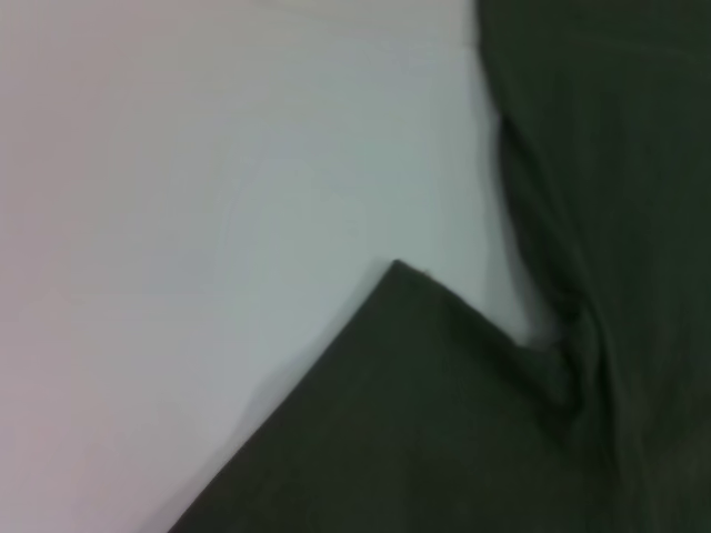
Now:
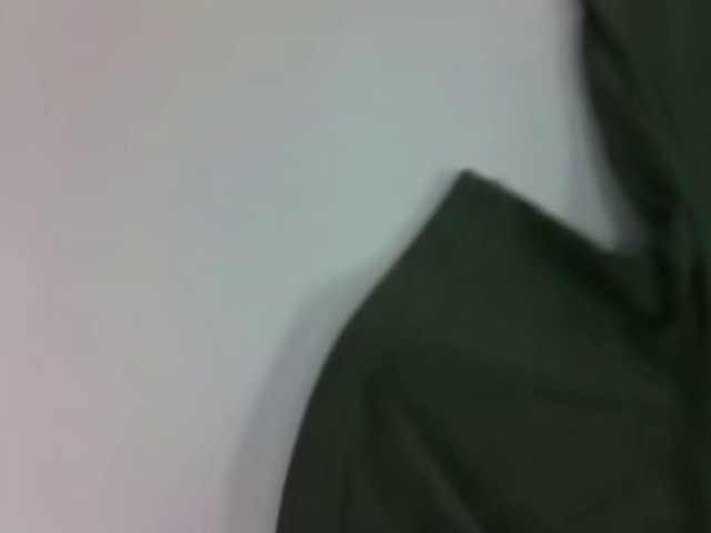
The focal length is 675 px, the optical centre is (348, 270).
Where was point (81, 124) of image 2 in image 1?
[26, 204]
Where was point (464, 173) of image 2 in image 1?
[395, 264]
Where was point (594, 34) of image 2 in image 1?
[512, 142]
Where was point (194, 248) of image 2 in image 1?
[134, 330]
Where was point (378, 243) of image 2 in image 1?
[313, 329]
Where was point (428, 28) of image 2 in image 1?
[364, 128]
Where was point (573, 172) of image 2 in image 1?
[492, 267]
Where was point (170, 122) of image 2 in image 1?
[116, 206]
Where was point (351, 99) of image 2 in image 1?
[292, 190]
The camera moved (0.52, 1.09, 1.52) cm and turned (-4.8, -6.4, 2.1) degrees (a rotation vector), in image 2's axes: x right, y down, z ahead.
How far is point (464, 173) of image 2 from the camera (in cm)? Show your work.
In image 1: (395, 264)
Lens distortion: small
With the camera's turn undone = (395, 264) rotated by (4.8, 6.4, -2.1) degrees = (471, 204)
Shift in y = 204 - 173 = 31 px
Pixels from centre = 204 - 270 = -66 px
Depth = (focal length × move down - pixels from centre × move ahead) / shift = (675 × 1.09 - (-66) × 1.52) / 31 = (735.75 - (-100.32)) / 31 = 836.07 / 31 = 27.0 cm
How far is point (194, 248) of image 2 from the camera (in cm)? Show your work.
In image 1: (134, 330)
Lens distortion: small
With the camera's turn undone = (134, 330) rotated by (4.8, 6.4, -2.1) degrees = (216, 279)
Shift in y = 279 - 248 = 31 px
Pixels from centre = 279 - 270 = 9 px
Depth = (focal length × move down - pixels from centre × move ahead) / shift = (675 × 1.09 - 9 × 1.52) / 31 = (735.75 - 13.68) / 31 = 722.07 / 31 = 23.3 cm
